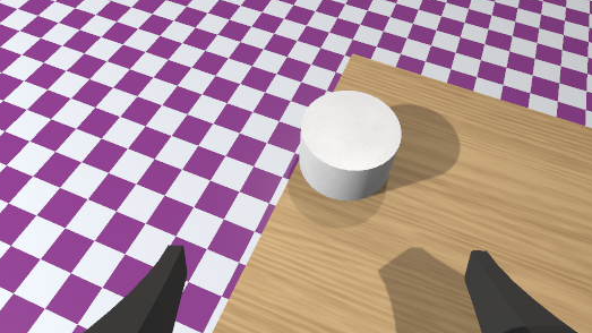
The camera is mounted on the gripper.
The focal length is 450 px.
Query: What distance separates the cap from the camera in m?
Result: 0.226 metres
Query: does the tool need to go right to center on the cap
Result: yes
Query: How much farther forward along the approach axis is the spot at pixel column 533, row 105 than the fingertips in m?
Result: 0.154 metres
